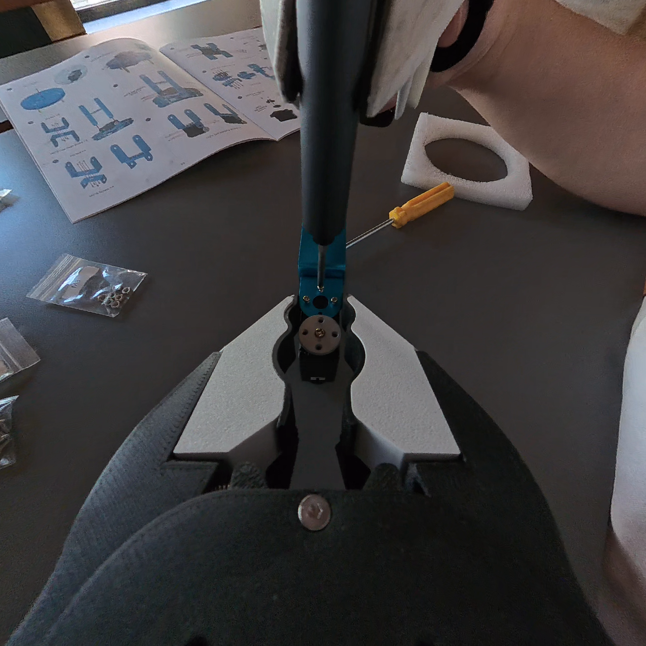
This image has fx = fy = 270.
distance camera to the spot at (283, 76) (centimetres) ... 6.7
estimated depth of the spot at (635, 231) (centimetres) ... 24.6
depth separation the spot at (566, 537) to the spot at (444, 227) (centimetres) ... 10.3
closer one (the spot at (94, 180), the spot at (354, 457)) ... spot at (354, 457)
